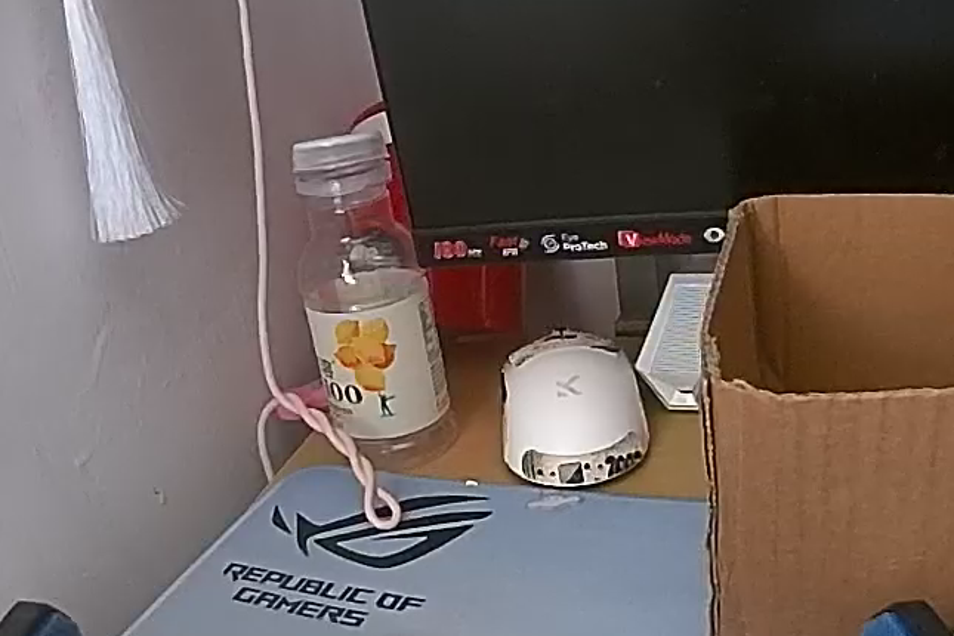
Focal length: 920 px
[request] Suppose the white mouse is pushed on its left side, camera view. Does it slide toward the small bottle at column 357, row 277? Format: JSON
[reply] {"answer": "no"}
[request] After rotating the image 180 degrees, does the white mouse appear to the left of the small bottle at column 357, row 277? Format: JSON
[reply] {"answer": "yes"}
